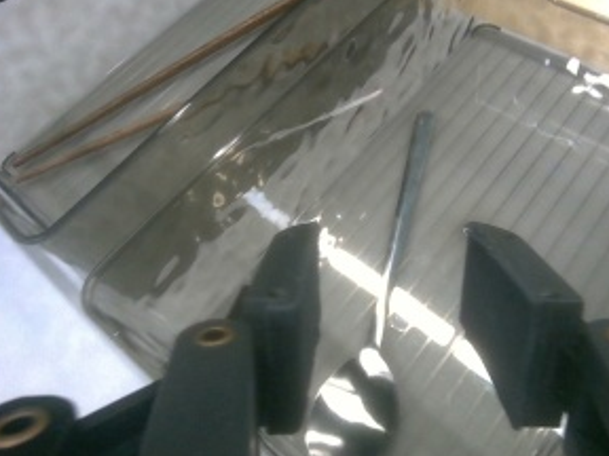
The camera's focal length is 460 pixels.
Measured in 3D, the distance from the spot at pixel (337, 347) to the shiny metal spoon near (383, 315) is 2.6 centimeters.
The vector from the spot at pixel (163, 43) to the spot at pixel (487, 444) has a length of 31.2 centimeters.
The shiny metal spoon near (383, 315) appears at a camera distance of 20.9 centimeters.
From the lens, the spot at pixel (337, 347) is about 20.7 centimeters away.
